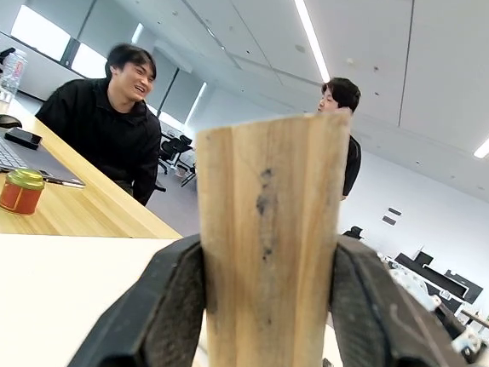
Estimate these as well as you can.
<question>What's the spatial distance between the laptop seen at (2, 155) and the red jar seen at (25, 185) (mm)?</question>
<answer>272</answer>
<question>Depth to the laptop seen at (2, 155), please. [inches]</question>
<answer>23.9</answer>
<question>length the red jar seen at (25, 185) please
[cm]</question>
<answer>8.1</answer>
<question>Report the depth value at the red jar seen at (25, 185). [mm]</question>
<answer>449</answer>
